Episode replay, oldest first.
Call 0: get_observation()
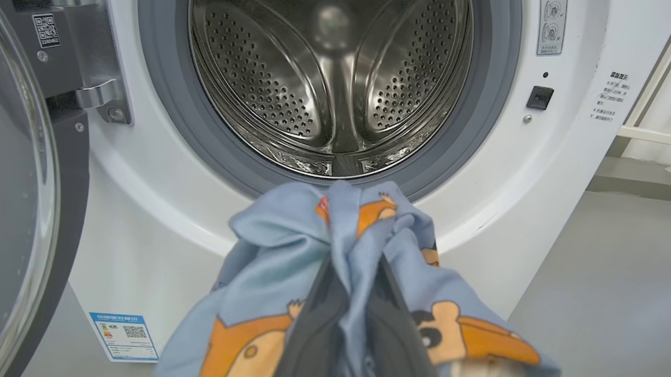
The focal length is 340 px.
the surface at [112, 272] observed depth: 40cm.
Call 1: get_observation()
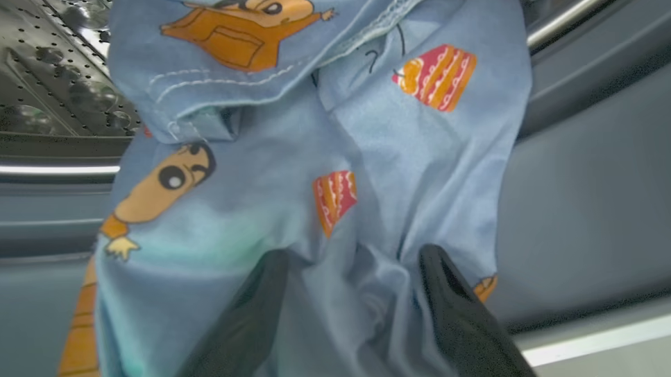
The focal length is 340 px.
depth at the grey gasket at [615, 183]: 8cm.
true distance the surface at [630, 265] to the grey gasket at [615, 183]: 2cm.
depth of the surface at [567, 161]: 9cm.
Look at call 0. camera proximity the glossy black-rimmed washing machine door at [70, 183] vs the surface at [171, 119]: The glossy black-rimmed washing machine door at [70, 183].
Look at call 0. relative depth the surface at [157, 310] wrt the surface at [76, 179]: 15cm.
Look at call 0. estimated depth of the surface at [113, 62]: 30cm.
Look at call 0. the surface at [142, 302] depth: 42cm.
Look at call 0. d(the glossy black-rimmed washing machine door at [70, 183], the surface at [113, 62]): 11cm.
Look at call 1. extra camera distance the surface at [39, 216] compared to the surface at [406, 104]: 3cm.
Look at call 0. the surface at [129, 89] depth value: 31cm.
